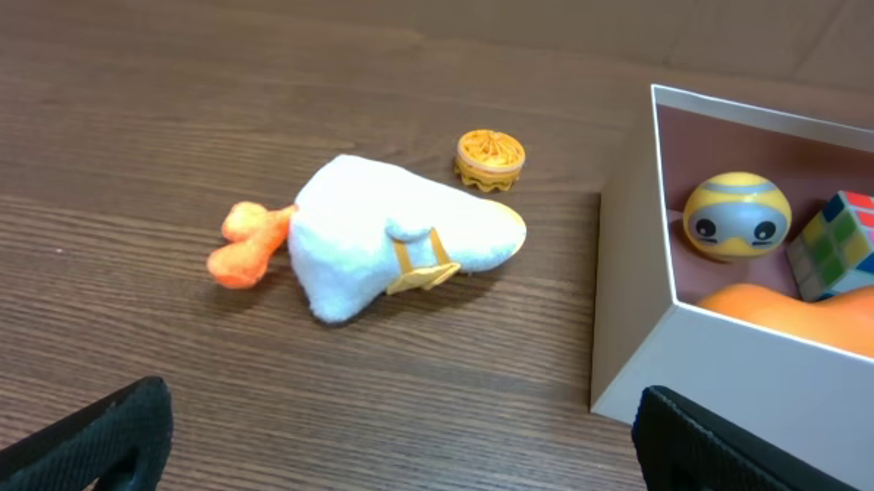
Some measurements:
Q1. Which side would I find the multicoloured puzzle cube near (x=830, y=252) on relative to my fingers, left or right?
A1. Right.

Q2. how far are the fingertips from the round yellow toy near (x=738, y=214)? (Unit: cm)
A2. 28.7 cm.

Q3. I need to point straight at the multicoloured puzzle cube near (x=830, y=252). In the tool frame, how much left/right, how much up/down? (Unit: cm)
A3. Right: 26.5 cm, then down: 6.8 cm.

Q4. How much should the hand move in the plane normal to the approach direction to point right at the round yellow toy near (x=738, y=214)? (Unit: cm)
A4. Right: 20.5 cm, then down: 4.6 cm.

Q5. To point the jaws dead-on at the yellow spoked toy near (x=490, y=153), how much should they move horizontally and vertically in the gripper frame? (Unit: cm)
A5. Right: 6.3 cm, then down: 3.2 cm.

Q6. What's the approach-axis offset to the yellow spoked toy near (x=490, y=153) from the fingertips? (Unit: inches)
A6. 11.0 in.

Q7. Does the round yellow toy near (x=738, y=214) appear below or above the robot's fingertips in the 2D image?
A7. Above.

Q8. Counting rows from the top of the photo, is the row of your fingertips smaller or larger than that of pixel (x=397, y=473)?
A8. Smaller.

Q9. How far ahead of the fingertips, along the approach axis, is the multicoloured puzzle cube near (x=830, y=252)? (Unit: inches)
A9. 7.4 in.

